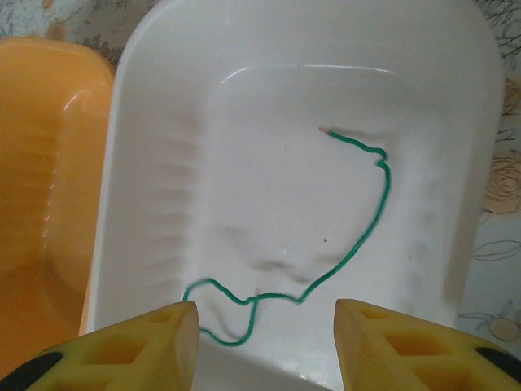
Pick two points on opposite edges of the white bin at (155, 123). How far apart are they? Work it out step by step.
Real size ≈ 16.7 cm
Edges: (101, 195), (483, 195)
Size in the image = 483 − 101 = 382 px
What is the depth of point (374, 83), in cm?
16.4
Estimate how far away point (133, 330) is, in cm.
7.3
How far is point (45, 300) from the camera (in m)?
0.296
